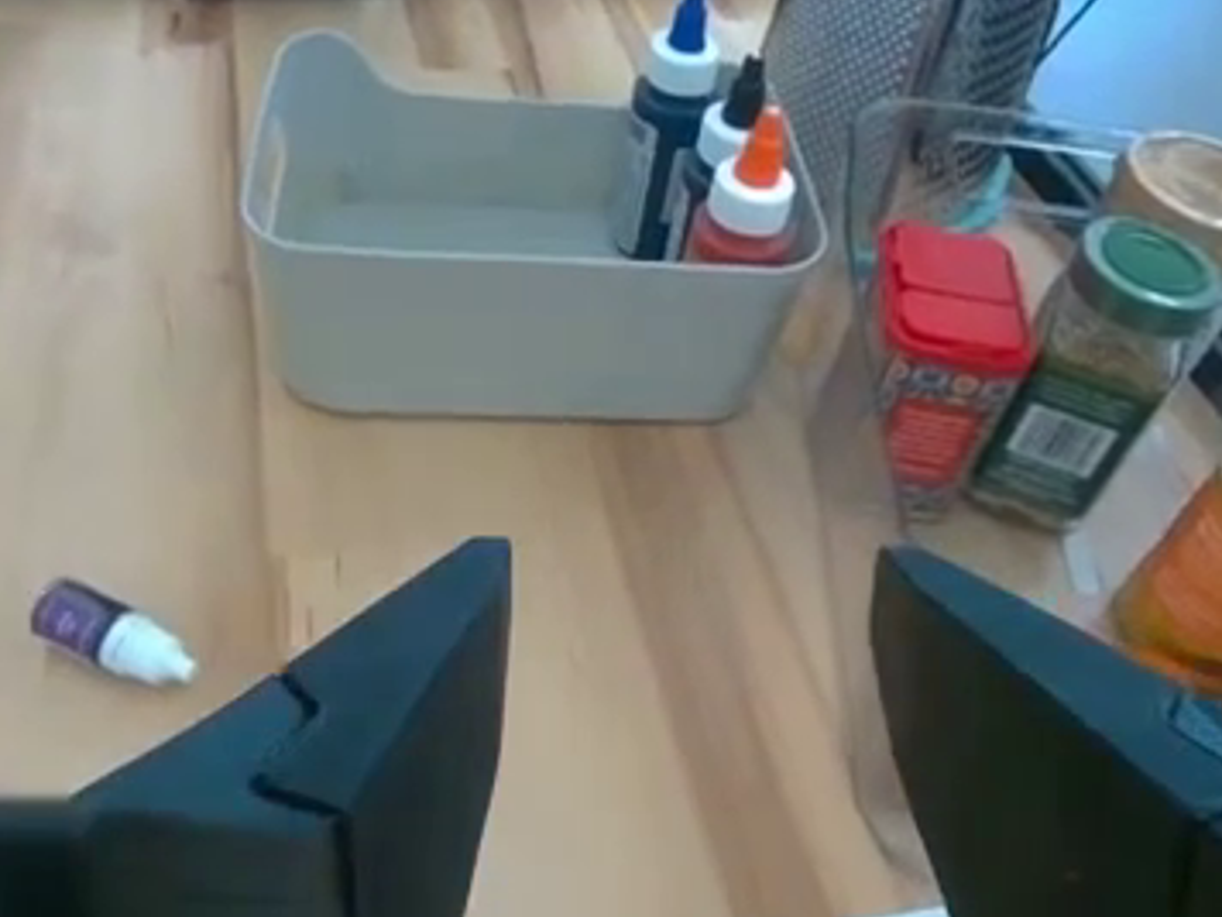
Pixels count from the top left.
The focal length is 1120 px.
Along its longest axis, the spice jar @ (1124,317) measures 11.2 cm.
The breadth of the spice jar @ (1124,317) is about 4.2 cm.
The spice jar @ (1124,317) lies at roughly 34.1 cm from the camera.
